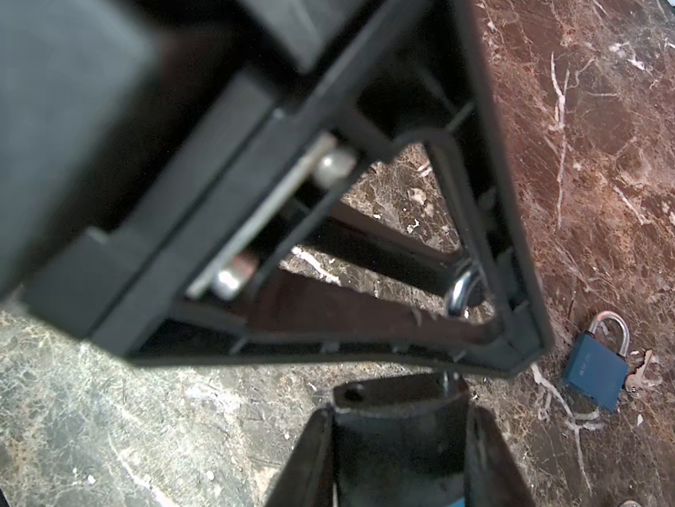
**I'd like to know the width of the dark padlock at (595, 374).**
4.8 centimetres.

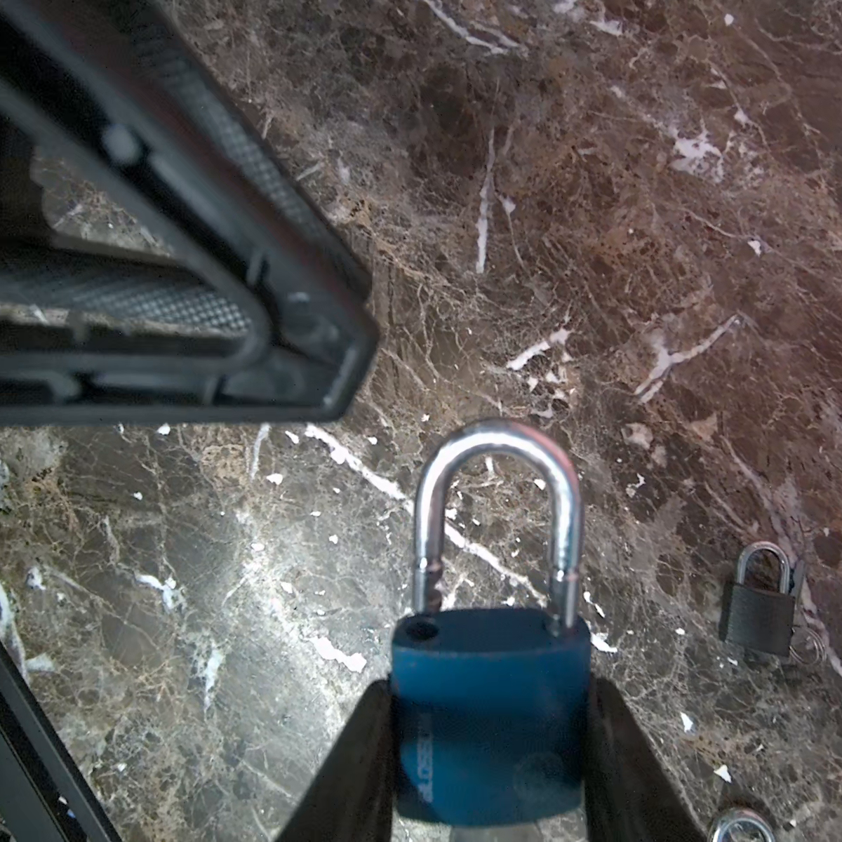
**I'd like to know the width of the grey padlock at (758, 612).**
3.3 centimetres.

